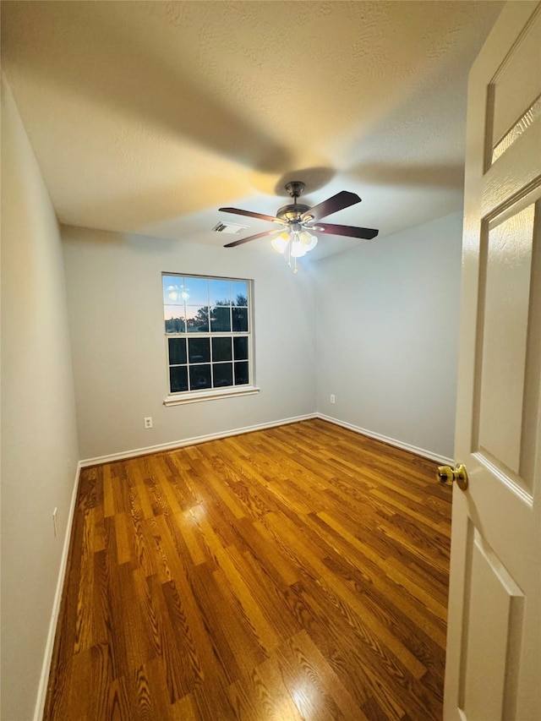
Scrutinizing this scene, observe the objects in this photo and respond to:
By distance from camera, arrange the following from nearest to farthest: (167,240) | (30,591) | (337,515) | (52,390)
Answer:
(30,591) → (52,390) → (337,515) → (167,240)

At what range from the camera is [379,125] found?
4.91ft

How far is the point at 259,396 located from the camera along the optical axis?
155 inches

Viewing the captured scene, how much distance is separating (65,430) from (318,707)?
218 cm

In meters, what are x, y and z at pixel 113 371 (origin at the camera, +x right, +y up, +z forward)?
(-1.68, -0.12, 3.02)

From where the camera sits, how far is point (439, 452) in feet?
9.54

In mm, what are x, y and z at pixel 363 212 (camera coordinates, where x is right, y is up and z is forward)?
(845, 1351, 2566)

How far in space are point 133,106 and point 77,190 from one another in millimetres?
1102

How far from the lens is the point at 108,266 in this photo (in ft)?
9.58

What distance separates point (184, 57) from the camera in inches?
43.7

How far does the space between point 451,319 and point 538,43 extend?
2585 mm

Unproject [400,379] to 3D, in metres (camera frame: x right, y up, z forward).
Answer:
(1.50, -0.22, 3.25)

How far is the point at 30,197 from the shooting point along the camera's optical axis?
1.49 metres

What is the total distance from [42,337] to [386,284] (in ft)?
10.7

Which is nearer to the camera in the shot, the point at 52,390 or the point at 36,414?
the point at 36,414

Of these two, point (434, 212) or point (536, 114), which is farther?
point (434, 212)

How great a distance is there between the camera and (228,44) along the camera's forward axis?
1066 millimetres

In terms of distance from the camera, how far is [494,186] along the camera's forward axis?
0.68 meters

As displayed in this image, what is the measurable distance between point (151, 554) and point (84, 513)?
2.68 ft

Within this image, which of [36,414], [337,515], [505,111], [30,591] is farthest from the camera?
[337,515]

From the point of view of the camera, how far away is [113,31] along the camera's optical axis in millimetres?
1013

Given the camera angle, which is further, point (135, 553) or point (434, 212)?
point (434, 212)

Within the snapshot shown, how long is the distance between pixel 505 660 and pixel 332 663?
83cm
